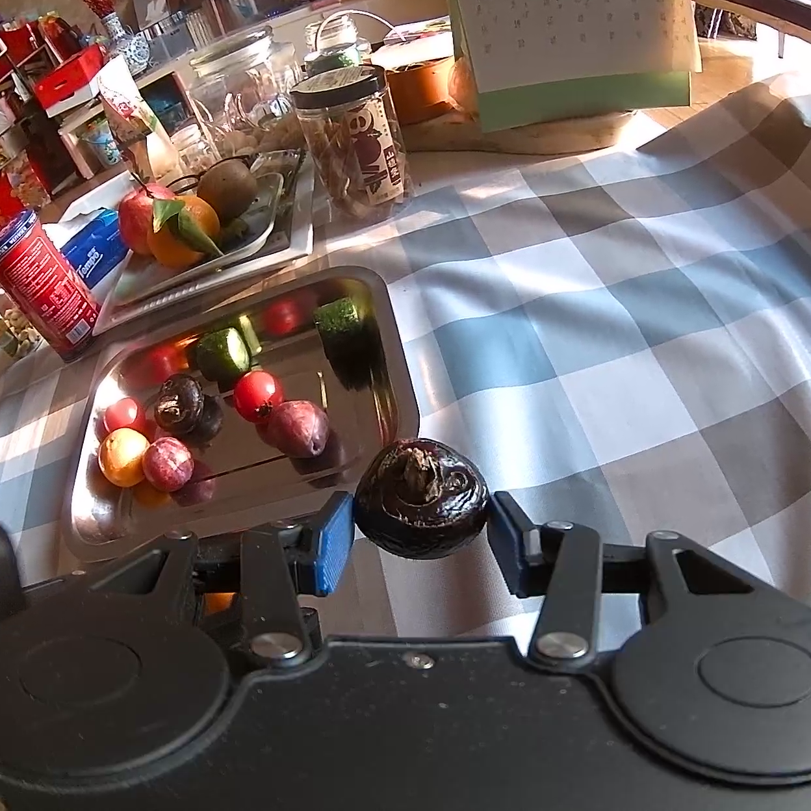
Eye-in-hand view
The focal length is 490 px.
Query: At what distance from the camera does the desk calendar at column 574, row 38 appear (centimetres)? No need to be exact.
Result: ~35 centimetres
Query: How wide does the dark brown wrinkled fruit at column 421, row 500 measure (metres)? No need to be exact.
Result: ~0.04 metres
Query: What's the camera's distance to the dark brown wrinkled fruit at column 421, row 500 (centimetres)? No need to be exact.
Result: ~13 centimetres
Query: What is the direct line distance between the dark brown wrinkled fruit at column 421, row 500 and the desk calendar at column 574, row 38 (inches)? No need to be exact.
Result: ~17 inches
